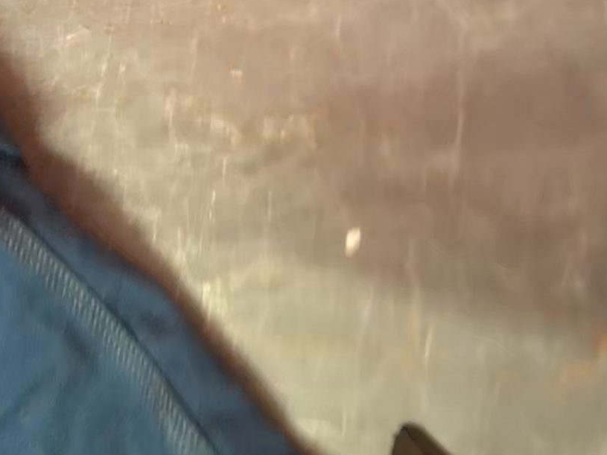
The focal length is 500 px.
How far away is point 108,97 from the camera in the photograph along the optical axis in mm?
261

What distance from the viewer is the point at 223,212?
242mm

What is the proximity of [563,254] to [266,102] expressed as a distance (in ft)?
0.447

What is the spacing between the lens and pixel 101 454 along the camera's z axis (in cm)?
19.6

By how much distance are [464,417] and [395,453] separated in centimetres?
12.3

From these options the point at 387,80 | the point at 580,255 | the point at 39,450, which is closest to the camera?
the point at 39,450

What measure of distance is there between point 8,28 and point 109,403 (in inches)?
9.06

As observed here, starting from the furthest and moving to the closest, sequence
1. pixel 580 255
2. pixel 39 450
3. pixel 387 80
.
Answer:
pixel 387 80, pixel 580 255, pixel 39 450

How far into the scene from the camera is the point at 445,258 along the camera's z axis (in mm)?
231

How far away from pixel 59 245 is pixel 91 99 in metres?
0.093

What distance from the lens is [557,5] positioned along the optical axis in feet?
0.820

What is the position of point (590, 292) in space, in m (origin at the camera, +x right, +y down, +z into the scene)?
(0.103, 0.021, 0.226)

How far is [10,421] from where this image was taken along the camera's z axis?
197mm

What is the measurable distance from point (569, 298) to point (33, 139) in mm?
263

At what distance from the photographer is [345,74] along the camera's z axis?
25.2cm

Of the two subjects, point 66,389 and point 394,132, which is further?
point 394,132

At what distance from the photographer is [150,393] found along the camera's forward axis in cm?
20.2

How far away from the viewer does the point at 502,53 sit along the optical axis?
0.248 m

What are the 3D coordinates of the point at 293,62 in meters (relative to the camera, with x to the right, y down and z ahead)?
(-0.007, -0.078, 0.256)

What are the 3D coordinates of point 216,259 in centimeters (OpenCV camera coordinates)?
(-4.2, 1.4, 23.8)

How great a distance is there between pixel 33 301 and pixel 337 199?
0.473 feet

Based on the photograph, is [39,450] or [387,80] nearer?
[39,450]

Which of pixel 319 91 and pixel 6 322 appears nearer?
pixel 6 322
